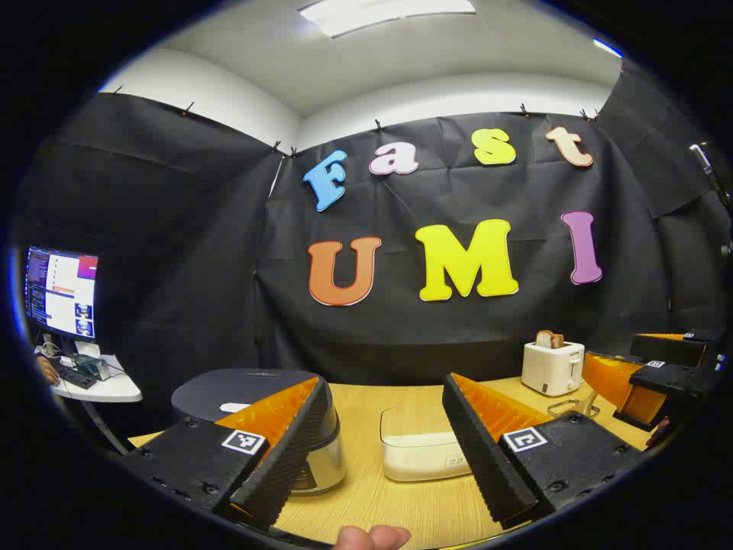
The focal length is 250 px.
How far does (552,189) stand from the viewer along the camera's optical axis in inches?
25.30

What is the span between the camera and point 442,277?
0.770 m

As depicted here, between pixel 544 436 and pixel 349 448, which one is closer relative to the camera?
pixel 544 436

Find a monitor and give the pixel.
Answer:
[62,292]

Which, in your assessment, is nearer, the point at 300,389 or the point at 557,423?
the point at 557,423

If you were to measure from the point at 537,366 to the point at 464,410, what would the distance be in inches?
25.85

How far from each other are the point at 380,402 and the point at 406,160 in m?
1.054

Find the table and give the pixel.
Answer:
(360, 504)

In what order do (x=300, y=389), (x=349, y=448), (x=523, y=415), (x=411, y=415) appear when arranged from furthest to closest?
(x=411, y=415) > (x=349, y=448) > (x=300, y=389) > (x=523, y=415)

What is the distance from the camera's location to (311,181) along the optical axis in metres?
1.133

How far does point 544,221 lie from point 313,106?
2.422m

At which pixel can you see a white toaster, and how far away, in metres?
(553, 366), 0.457 metres

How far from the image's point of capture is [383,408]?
0.583 metres

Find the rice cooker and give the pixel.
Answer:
[228,388]

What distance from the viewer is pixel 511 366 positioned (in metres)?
0.666

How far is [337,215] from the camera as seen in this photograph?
1010mm

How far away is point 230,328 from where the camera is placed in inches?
35.58

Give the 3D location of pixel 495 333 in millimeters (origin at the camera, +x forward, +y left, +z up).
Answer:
(677, -411, -214)

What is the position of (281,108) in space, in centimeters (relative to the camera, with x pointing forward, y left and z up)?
(170.7, 86.8, 180.7)

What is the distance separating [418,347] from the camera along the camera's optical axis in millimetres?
755

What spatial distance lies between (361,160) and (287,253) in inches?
23.61
